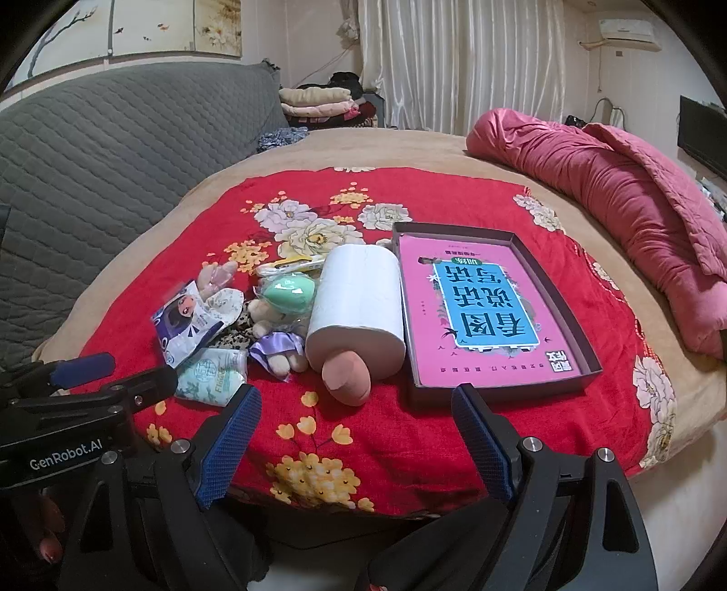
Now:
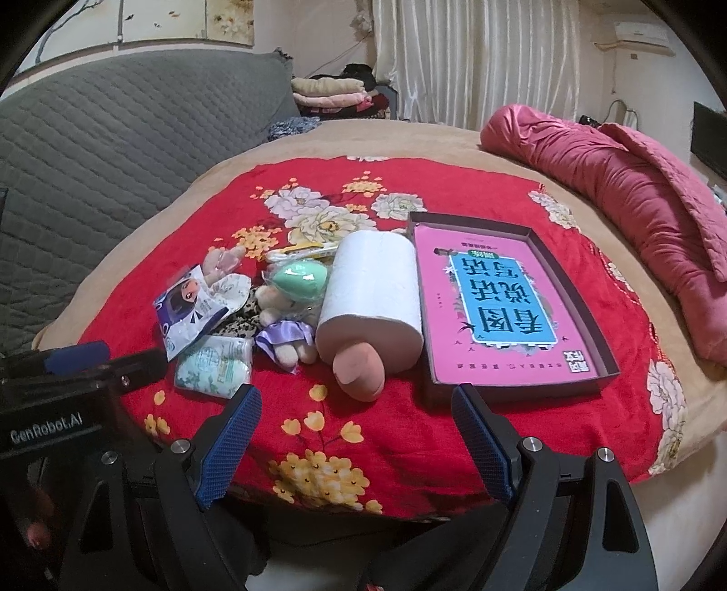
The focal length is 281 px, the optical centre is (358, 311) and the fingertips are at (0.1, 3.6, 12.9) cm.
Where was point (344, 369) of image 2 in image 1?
[332, 376]
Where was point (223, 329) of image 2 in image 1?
[219, 341]
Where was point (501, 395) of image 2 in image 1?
[483, 396]
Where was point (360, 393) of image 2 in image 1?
[347, 398]
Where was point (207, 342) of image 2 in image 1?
[205, 354]
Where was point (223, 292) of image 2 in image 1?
[217, 307]
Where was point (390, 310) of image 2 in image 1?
[374, 320]
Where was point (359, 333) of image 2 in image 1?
[345, 342]
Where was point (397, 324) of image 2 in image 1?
[380, 333]
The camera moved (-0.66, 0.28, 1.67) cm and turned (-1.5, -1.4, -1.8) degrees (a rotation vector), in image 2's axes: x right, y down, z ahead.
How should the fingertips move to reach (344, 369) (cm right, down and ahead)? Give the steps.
Match in image 1: (332, 376)
Lens distortion: small
Corrected for the turn = (332, 376) rotated by (1.5, 1.4, 1.8) degrees = (337, 367)
Parallax in x = 337 − 344 = -7 px, too small to triangulate
Depth by eye ≈ 21.4 cm
Right of the camera = (x − centre x) × depth ÷ focal length = (344 − 358) × 21.4 ÷ 281 = -1.1 cm
Down from the camera = (y − centre y) × depth ÷ focal length = (369 − 311) × 21.4 ÷ 281 = 4.4 cm
Offset = (right, down, depth) − fingertips = (-1.1, 4.4, 21.4) − (0.1, 3.6, 12.9) = (-1.2, 0.8, 8.5) cm
Is that point where the fingertips would close? no
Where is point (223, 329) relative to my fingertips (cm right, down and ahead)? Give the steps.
Match in image 1: (219, 341)
Lens distortion: small
Corrected for the turn = (219, 341) rotated by (1.5, 1.4, 1.8) degrees = (227, 329)
Parallax in x = 227 − 223 = 4 px, too small to triangulate
Depth by eye ≈ 26.8 cm
Right of the camera ≈ -14.0 cm
Down from the camera ≈ 1.9 cm
Offset = (right, down, depth) − fingertips = (-14.0, 1.9, 26.8) − (0.1, 3.6, 12.9) = (-14.1, -1.7, 13.9) cm
Is that point where the fingertips would close? no
